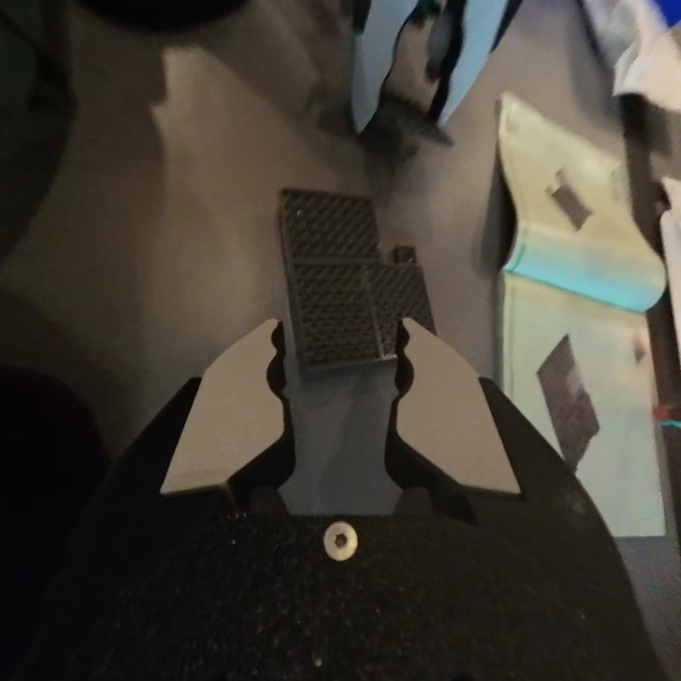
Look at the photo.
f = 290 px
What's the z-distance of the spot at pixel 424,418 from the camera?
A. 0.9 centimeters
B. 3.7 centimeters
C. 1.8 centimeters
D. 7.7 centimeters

D.

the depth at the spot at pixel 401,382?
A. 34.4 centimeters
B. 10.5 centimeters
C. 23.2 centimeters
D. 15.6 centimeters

B.

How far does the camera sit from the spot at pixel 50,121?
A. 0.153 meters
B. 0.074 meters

A.

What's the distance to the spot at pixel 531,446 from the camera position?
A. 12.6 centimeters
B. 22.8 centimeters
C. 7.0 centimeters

C.

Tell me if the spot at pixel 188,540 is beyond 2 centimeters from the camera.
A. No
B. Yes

B.

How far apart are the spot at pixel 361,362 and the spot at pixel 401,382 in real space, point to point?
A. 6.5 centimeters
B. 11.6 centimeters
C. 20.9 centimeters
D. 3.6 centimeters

A.

